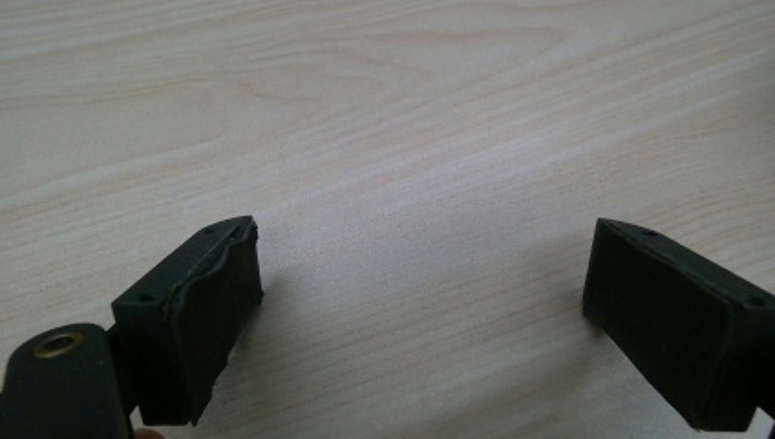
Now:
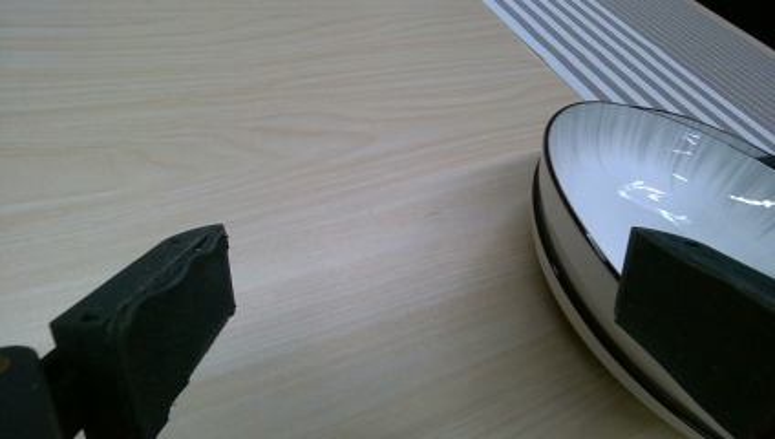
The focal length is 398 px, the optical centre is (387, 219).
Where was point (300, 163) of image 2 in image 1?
[463, 81]
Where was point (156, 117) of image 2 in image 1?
[256, 34]
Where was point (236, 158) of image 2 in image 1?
[371, 80]
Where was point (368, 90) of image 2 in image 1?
out of view
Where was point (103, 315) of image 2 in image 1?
on the gripper
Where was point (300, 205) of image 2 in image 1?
[476, 145]
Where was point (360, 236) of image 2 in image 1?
[580, 189]
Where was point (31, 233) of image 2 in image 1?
[123, 207]
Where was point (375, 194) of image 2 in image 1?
[588, 120]
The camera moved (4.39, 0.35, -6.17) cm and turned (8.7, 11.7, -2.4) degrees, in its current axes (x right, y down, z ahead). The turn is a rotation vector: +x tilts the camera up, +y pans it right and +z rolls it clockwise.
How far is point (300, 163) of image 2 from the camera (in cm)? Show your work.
Match in image 1: (463, 81)
Lens distortion: small
Corrected for the turn = (463, 81) rotated by (-8.7, -11.7, 2.4) degrees = (384, 149)
Disparity in x = 384 − 300 = 84 px
Pixels from centre = 384 − 387 = -3 px
Depth = (focal length × move right − pixels from centre × move ahead) / disparity = (398 × 4.39 − (-3) × (-6.17)) / 84 = (1747.22 − 18.51) / 84 = 1728.71 / 84 = 20.6 cm
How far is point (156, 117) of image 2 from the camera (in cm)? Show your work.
Match in image 1: (256, 34)
Lens distortion: small
Corrected for the turn = (256, 34) rotated by (-8.7, -11.7, 2.4) degrees = (177, 83)
Disparity in y = 83 − 117 = -34 px
Pixels from centre = 83 − 219 = -136 px
Depth = (focal length × move down − pixels from centre × move ahead) / disparity = (398 × 0.35 − (-136) × (-6.17)) / (-34) = (139.3 − 839.12) / (-34) = -699.82 / (-34) = 20.6 cm
